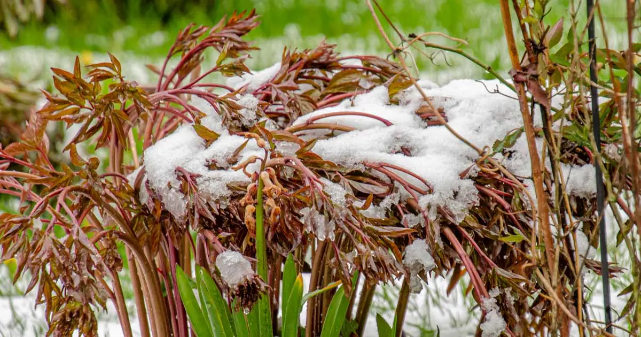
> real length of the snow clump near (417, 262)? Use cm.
5.4 cm, roughly.
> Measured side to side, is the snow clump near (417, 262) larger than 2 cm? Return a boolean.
True
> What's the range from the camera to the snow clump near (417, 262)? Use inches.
Somewhere near 37.5 in.
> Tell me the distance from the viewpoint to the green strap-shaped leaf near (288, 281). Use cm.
101.6 cm or so.
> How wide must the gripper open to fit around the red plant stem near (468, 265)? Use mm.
8 mm wide.
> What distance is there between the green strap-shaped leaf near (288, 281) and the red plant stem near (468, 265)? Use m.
Somewhere around 0.198 m.
